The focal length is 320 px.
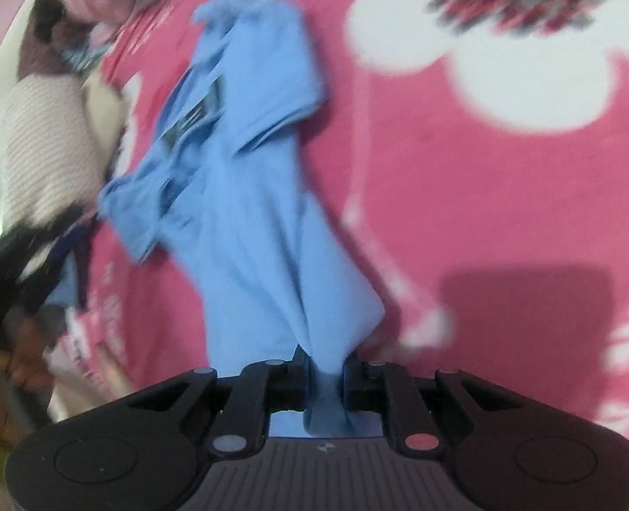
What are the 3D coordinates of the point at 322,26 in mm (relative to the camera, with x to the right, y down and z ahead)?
(4, -155, 183)

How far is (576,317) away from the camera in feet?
0.329

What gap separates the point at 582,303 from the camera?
0.099m

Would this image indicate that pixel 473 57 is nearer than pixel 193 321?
Yes

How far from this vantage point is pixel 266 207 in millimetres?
156

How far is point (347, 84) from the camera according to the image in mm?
172

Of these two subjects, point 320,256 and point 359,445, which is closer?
point 359,445

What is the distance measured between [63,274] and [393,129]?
0.621m

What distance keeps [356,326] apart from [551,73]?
0.476 feet

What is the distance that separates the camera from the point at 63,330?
0.608 metres

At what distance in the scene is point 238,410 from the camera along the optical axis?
2.60 inches

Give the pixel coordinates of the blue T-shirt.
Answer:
[258,214]

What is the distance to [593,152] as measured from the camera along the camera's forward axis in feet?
0.313

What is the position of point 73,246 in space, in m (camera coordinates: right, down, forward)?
(-0.424, -0.020, 0.466)

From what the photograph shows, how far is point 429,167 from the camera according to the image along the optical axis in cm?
14.3

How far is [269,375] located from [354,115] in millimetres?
144

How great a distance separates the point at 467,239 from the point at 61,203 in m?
0.516
